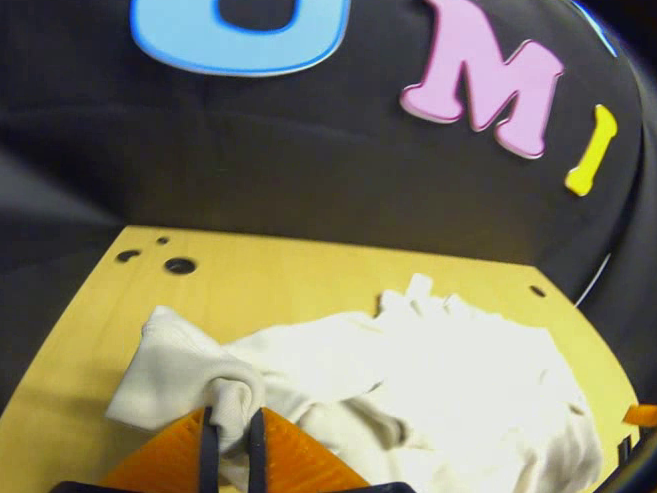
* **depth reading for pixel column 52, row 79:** 27.8 centimetres
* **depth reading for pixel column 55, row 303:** 41.4 centimetres
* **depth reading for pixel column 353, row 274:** 55.8 centimetres
